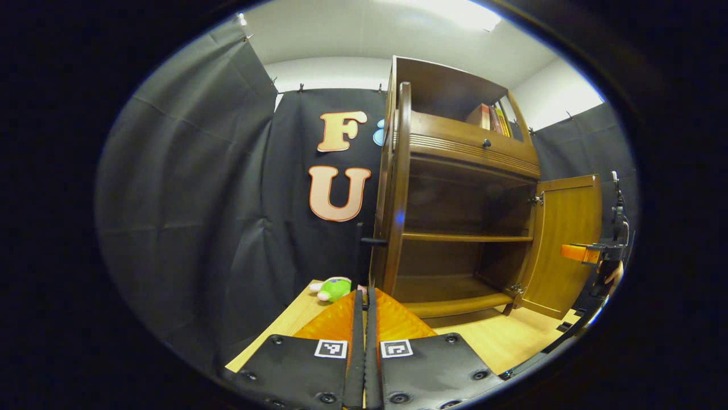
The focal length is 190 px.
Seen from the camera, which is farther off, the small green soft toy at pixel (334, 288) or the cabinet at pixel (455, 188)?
The more distant is the cabinet.
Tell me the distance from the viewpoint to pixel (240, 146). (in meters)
Maybe 0.673 meters.
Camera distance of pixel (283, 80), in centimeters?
109.7 centimeters or so.
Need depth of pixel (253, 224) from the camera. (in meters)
Close to 0.783 meters.
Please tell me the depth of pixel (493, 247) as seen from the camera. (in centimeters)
Estimated at 67.6 centimeters.
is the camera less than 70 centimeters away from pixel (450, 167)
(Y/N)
Y
